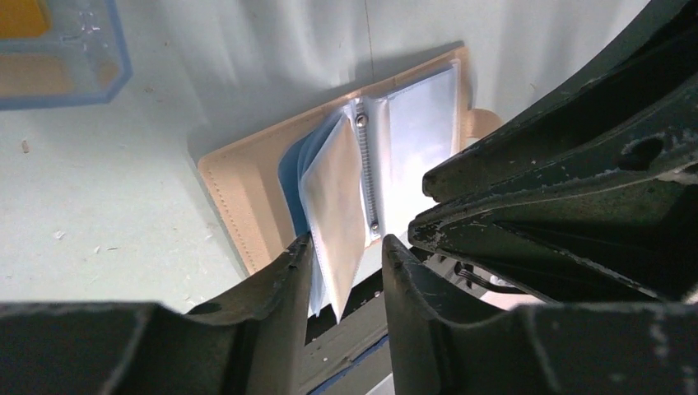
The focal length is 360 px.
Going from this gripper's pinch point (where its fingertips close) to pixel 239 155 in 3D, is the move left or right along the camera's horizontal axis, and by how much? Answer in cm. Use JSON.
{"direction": "left", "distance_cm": 4.6}

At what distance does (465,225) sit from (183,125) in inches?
4.32

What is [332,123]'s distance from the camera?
0.169 meters

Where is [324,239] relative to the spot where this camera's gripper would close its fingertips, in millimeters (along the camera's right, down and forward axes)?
(-11, 1, 16)

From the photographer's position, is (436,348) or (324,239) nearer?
(436,348)

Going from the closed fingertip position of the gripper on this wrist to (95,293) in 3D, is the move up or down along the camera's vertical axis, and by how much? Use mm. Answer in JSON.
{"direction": "down", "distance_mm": 19}

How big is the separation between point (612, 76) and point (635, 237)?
0.047 metres

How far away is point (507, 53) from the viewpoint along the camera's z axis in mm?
225

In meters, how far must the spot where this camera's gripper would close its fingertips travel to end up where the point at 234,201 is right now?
0.055

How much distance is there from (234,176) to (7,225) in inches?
2.96

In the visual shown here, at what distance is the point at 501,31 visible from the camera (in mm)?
213

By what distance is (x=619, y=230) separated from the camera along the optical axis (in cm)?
10.3

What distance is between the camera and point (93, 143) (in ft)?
0.388

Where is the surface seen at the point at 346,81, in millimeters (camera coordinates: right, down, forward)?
(-2, -55, 166)

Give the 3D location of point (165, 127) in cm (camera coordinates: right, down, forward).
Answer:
(-6.8, -2.6, 12.9)

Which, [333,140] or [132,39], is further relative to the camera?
[333,140]

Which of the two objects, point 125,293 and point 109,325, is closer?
point 109,325

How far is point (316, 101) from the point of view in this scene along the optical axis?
16.1 centimetres

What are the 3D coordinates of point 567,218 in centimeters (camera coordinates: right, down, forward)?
(6.5, 0.6, 10.7)

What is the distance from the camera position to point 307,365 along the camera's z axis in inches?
9.85

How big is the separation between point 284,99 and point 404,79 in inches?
2.69

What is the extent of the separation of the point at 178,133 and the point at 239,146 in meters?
0.025

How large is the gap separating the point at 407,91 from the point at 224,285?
0.437 feet

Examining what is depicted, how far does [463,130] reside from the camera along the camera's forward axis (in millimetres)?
230

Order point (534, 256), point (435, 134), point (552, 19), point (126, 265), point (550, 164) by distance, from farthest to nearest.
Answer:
point (552, 19)
point (435, 134)
point (126, 265)
point (534, 256)
point (550, 164)

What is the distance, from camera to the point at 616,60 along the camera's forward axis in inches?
4.00

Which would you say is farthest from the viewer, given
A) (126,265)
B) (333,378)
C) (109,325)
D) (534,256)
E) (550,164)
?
(333,378)
